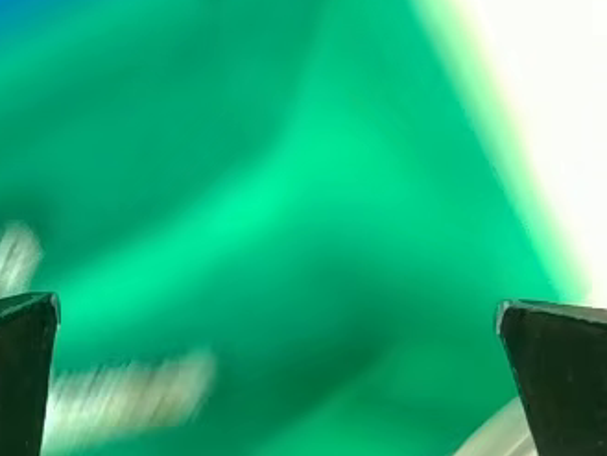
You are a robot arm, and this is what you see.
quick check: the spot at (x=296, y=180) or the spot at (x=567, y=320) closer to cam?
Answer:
The spot at (x=567, y=320), it seems.
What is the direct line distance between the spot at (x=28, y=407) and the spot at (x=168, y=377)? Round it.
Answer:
It's about 4 inches.
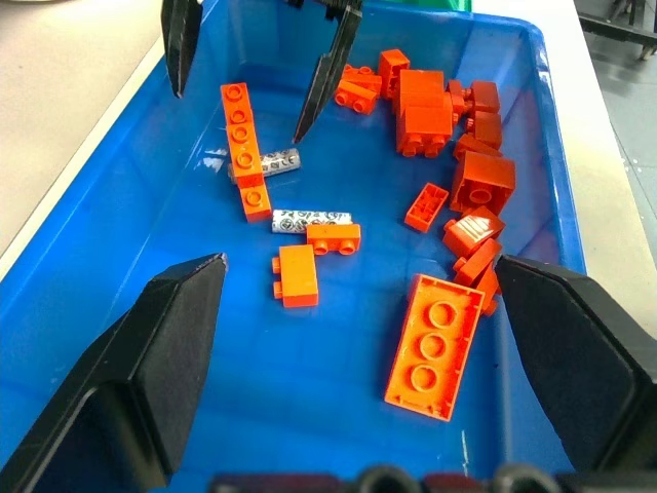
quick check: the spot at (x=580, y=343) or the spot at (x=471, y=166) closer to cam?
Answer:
The spot at (x=580, y=343), it seems.
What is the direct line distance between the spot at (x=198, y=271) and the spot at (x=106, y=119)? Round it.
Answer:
It's about 10 inches.
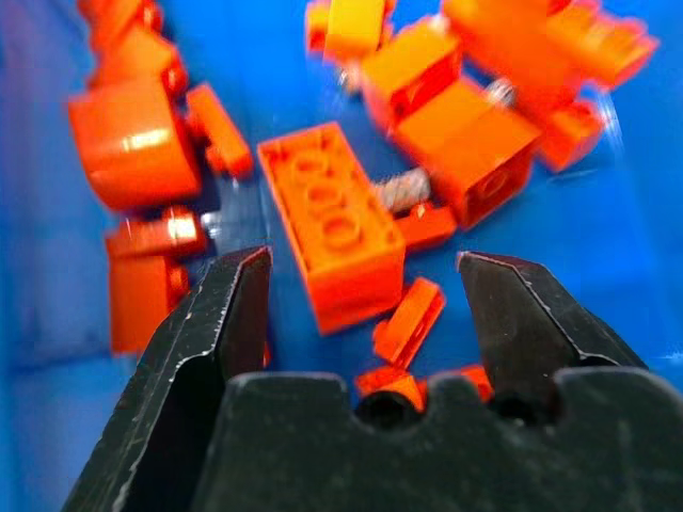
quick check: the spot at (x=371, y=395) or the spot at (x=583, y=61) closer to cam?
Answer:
The spot at (x=371, y=395), it seems.
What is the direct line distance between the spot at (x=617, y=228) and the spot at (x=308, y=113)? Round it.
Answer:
It's about 5 inches.
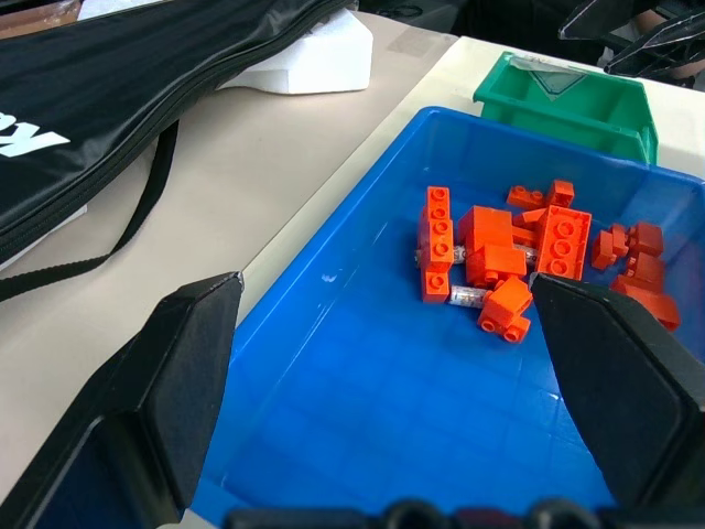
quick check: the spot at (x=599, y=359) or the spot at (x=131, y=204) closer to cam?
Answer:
The spot at (x=599, y=359), it seems.
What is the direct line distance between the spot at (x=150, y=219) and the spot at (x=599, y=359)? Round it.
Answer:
It's about 13 inches.
